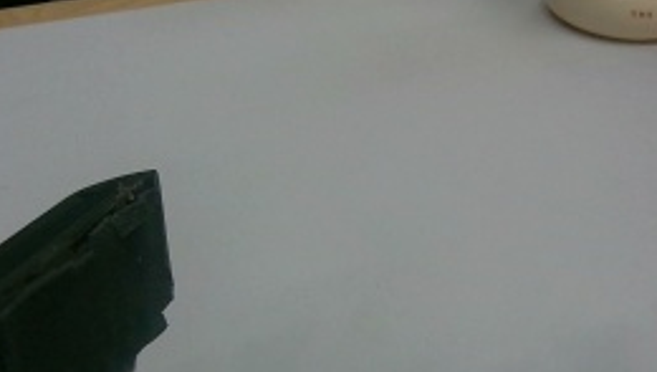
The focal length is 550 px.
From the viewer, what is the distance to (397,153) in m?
0.25

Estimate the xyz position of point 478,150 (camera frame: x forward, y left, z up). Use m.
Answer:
(0.248, -0.070, 0.016)

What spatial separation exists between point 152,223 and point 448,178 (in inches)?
6.68

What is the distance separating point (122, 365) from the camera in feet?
0.26

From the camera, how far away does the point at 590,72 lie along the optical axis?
29.6 centimetres

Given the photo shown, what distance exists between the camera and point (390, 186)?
23.4cm

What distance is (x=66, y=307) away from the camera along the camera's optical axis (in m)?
0.07

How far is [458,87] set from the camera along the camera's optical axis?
0.29 metres

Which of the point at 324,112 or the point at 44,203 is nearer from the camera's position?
the point at 44,203

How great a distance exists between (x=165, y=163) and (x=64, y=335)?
0.20 m

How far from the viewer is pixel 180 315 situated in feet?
0.63

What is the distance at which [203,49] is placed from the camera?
343 millimetres

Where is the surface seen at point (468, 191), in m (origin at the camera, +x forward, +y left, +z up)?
(0.227, -0.059, -0.002)

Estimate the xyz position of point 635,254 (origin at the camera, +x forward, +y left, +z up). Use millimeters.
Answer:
(194, -114, -26)

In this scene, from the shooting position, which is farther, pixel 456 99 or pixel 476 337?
pixel 456 99

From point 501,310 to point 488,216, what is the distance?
0.150 feet

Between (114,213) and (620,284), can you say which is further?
(620,284)

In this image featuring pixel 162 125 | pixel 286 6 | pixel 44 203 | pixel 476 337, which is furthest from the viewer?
pixel 286 6

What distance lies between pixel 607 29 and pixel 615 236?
0.17 m

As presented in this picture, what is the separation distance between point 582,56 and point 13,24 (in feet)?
1.33

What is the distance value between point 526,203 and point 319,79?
13.9 centimetres

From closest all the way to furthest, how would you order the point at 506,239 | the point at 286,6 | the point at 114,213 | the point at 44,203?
the point at 114,213 < the point at 506,239 < the point at 44,203 < the point at 286,6

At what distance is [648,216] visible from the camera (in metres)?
0.21
